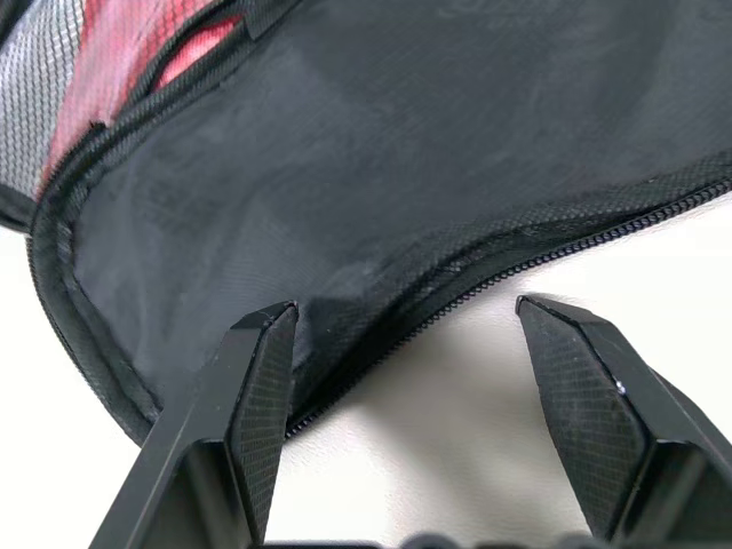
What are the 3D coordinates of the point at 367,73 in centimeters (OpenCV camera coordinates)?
(0.2, -6.0, 13.2)

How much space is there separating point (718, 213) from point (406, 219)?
7.1cm

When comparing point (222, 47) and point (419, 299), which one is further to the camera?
point (222, 47)

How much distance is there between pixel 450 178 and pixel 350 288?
0.038m

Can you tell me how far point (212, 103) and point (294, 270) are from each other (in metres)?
0.076

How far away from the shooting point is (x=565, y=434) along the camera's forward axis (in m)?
0.082

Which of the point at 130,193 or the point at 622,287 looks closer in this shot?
the point at 622,287

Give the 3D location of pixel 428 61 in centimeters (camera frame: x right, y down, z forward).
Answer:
(1.9, -6.0, 12.6)

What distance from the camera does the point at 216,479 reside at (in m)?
0.062

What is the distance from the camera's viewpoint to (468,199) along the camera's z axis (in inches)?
4.38

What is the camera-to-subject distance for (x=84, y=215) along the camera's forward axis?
16.4 cm

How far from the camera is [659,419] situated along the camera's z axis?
62 millimetres

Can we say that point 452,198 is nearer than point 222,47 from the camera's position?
Yes

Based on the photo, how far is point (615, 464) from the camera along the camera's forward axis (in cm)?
6.7

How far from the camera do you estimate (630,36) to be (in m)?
0.114

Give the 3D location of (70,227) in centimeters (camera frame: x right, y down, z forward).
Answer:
(-10.9, -1.8, 16.5)

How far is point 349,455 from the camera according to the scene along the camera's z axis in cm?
11.0

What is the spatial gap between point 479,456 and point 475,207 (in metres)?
0.059

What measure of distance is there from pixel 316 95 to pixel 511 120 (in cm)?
6.0

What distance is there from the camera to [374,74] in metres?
0.131

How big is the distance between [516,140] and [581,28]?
0.038 metres
